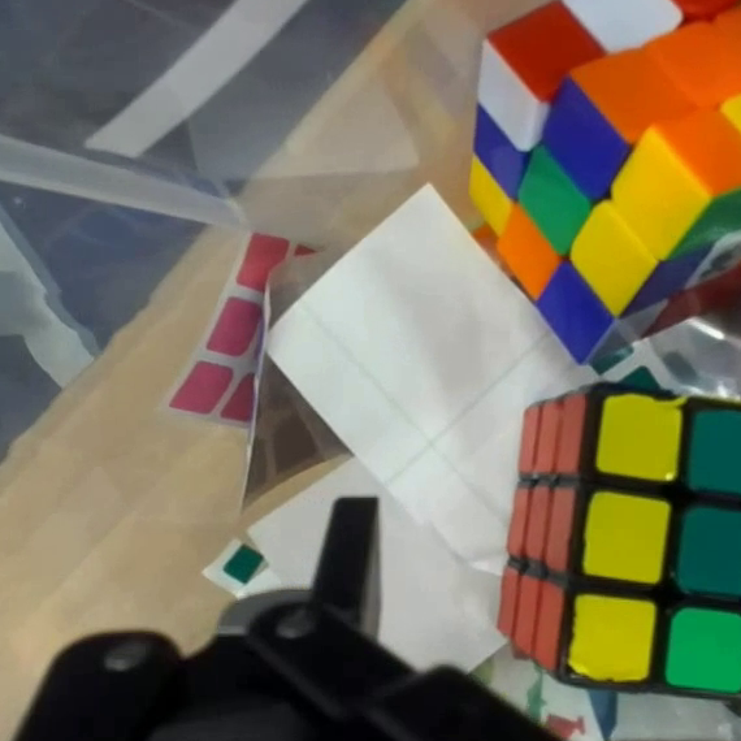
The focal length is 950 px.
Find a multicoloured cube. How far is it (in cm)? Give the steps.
Location: (684, 527)
Edges: (655, 690), (705, 399)
Size in the image = √((705 - 655)² + (690 - 399)²) = 295 px
True size ≈ 5.4 cm
Depth = focal length · true size / size in the image = 950 · 5.4 / 295 = 17.4 cm
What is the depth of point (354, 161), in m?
0.23
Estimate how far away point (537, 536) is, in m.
0.20
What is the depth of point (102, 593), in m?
0.45
